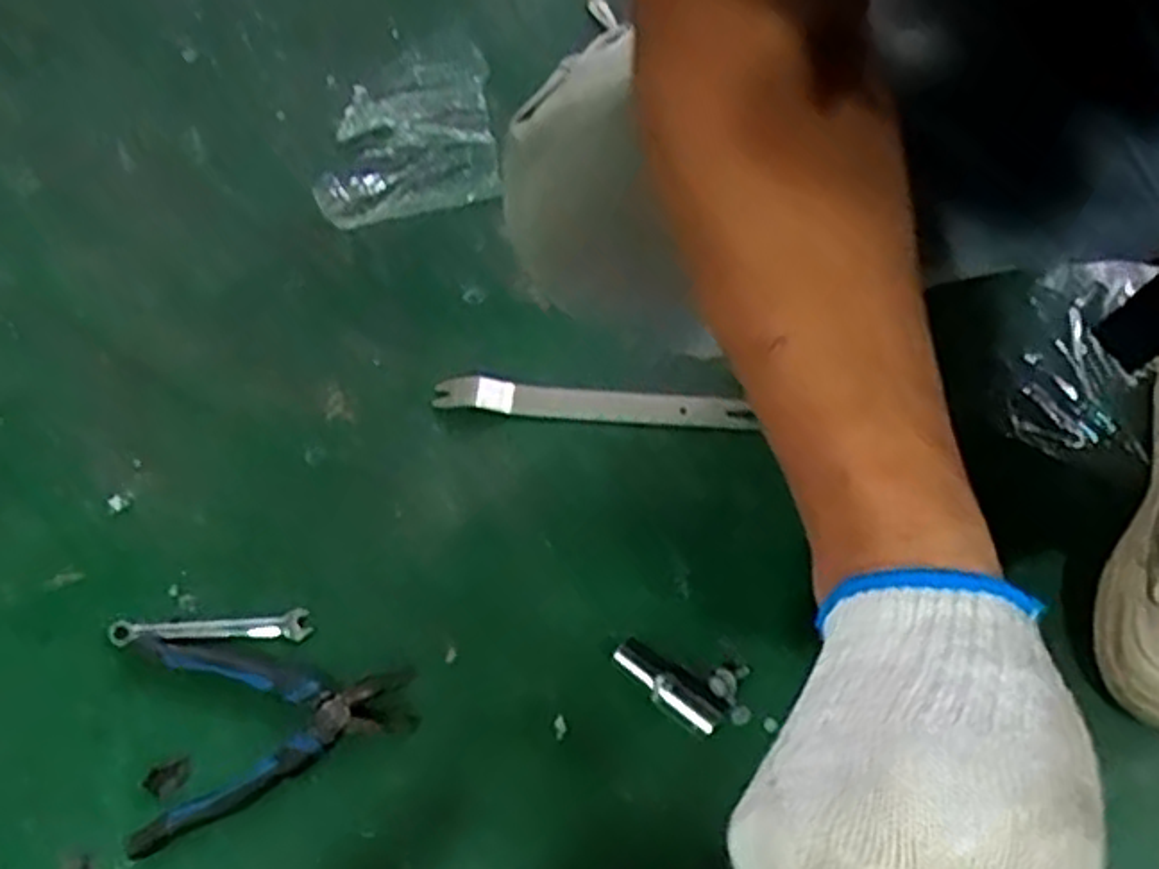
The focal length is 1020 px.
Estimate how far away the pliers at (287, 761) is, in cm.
67.9
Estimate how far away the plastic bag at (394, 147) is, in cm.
82.3
